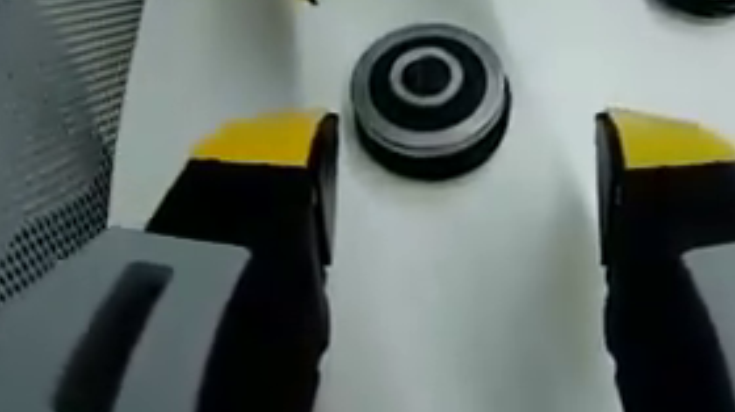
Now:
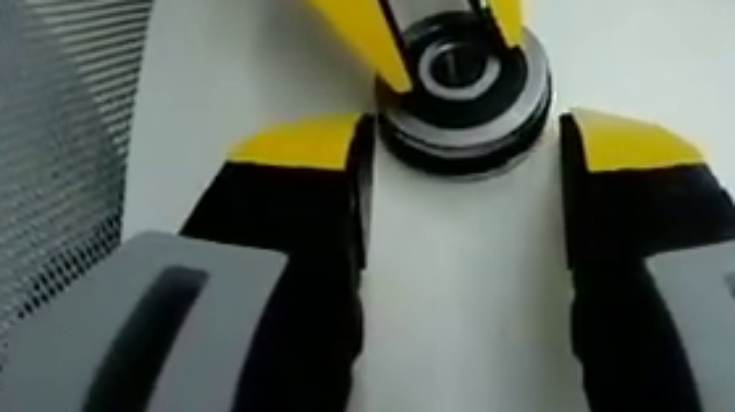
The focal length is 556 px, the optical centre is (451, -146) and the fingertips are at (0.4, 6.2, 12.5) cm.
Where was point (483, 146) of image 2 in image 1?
[446, 147]
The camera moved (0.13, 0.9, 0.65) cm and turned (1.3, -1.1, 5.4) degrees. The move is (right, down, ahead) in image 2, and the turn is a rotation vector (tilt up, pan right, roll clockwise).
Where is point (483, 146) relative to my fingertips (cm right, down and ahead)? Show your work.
In image 1: (446, 147)
Lens distortion: too large to triangulate
Depth ≈ 11.1 cm
Right of the camera ≈ 0.7 cm
Down from the camera ≈ 6.5 cm
From the fingertips = (right, down, depth) - fingertips = (0.7, 6.5, 11.1) - (0.4, 6.2, 12.5) = (0.3, 0.3, -1.4) cm
Would the fingertips close on that exact spot? yes
